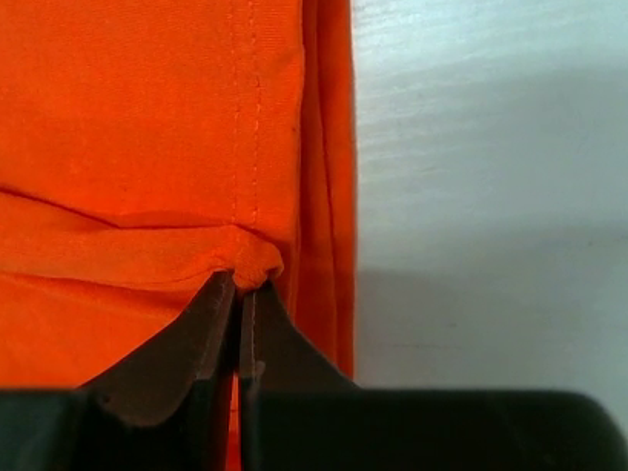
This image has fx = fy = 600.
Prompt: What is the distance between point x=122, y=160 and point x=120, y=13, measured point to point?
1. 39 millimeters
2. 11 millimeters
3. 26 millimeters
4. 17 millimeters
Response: 1

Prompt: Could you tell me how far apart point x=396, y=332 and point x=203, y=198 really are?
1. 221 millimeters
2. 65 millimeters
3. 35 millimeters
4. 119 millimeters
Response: 2

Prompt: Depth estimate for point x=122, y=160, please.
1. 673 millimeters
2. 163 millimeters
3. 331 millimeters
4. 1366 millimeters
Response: 2

